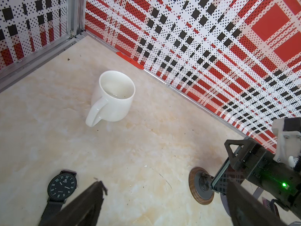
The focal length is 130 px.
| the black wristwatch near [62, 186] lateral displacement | Left 17.6 cm |
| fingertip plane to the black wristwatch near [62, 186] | 8.6 cm |
